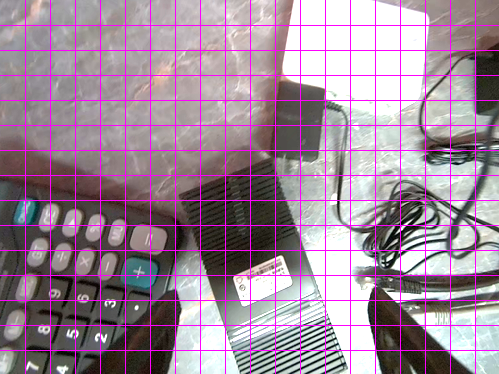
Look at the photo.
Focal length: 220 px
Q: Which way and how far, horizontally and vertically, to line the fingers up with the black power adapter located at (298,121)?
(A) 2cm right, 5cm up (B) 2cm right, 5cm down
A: (A) 2cm right, 5cm up
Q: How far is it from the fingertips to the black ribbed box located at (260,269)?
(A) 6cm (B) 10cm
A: (A) 6cm
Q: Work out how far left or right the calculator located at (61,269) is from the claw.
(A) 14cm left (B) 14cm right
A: (A) 14cm left
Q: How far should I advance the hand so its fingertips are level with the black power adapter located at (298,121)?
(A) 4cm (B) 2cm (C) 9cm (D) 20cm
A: (C) 9cm
